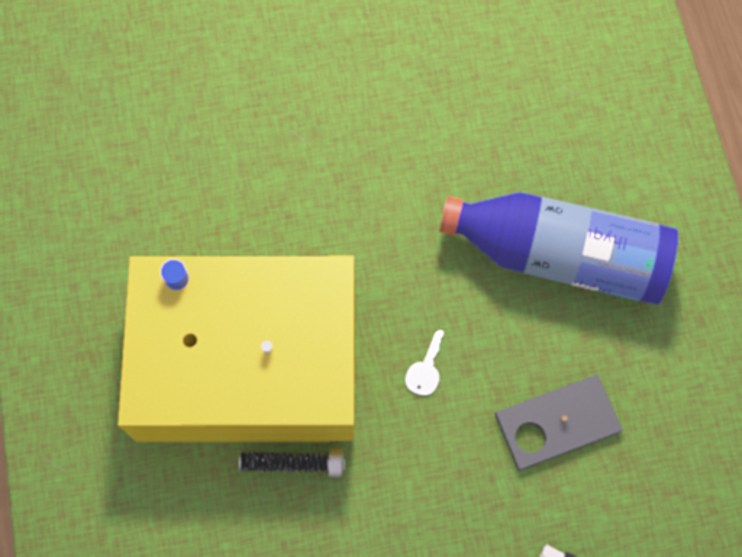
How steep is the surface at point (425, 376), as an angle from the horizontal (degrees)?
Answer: roughly 0 deg
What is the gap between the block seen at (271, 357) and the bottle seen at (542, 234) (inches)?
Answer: roughly 3.0 inches
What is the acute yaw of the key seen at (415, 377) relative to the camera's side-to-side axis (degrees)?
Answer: roughly 68 deg
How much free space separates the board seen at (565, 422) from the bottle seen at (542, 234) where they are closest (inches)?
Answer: roughly 2.5 inches
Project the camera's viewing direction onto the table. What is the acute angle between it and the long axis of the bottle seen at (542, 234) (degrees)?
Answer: roughly 76 deg
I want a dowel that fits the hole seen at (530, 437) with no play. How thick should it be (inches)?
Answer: roughly 1.0 inches
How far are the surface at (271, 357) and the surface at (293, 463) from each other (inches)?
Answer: roughly 3.4 inches
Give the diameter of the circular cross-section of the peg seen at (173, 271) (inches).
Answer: roughly 0.7 inches
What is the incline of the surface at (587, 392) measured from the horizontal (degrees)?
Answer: roughly 0 deg
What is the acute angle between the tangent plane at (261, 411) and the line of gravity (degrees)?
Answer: roughly 90 deg
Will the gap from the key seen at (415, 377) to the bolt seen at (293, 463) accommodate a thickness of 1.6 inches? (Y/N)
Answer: Y
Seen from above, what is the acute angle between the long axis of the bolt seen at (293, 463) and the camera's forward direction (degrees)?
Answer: roughly 89 deg
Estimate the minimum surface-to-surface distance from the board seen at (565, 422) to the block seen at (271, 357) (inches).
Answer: roughly 4.4 inches
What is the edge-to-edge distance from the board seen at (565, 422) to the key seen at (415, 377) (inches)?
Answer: roughly 2.0 inches
